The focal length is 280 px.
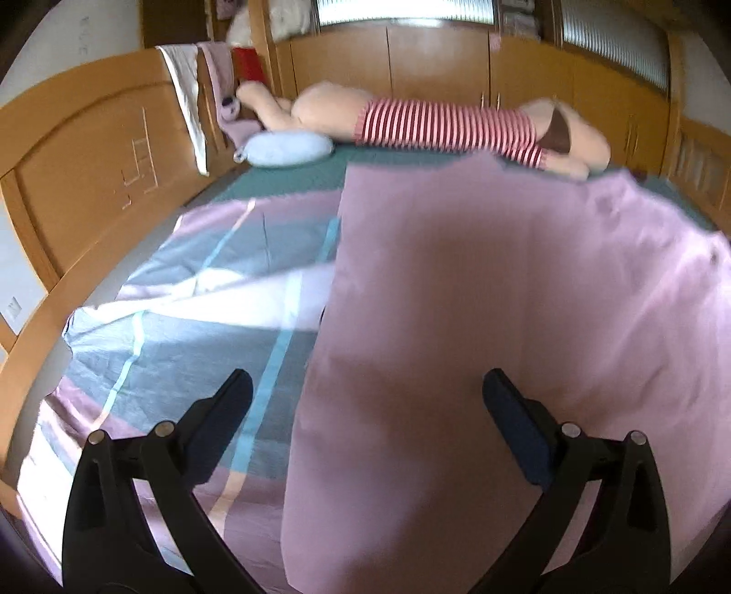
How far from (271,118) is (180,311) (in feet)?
2.294

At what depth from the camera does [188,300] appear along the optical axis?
11.49 inches

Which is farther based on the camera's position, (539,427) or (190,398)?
(190,398)

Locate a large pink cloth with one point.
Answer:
(503,297)

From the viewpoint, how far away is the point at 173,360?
0.261 meters

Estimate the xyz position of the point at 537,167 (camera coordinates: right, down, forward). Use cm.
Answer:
(48.8, -35.2, 63.4)

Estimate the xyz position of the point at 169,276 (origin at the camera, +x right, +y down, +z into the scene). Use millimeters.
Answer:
(-329, -23, 385)

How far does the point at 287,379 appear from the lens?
0.795 ft

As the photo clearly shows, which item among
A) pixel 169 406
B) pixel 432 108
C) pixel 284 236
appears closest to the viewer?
pixel 169 406

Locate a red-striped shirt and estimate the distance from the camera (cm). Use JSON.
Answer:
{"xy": [439, 128], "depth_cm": 69.4}

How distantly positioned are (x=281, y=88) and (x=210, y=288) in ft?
3.300

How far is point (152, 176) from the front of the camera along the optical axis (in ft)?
1.495

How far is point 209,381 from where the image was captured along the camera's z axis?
242 mm

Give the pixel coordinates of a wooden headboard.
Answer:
(82, 183)

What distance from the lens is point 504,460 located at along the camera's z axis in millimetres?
94

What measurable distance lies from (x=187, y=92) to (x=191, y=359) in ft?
2.160

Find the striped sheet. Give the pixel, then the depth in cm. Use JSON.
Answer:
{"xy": [192, 329], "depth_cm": 29.0}

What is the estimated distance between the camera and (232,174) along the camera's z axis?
73.6 cm

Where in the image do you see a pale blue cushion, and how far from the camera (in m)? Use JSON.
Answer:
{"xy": [288, 149], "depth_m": 0.688}

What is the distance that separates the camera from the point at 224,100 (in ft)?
1.943

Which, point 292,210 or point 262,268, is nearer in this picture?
point 262,268

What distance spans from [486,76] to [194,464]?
1.229m
